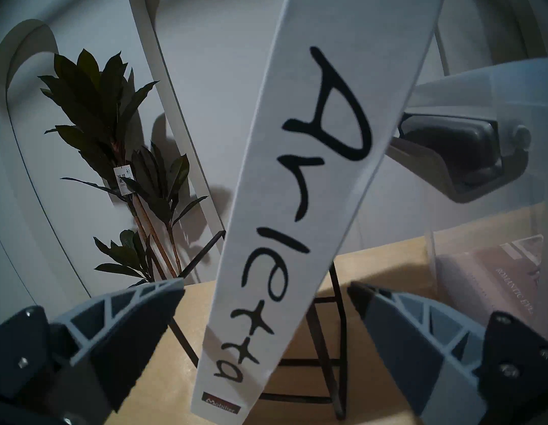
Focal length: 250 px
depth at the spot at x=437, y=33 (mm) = 1094
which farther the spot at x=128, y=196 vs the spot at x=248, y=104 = spot at x=248, y=104
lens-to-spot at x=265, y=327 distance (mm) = 108
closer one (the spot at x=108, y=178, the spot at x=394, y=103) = spot at x=394, y=103
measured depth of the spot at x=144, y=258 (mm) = 1150
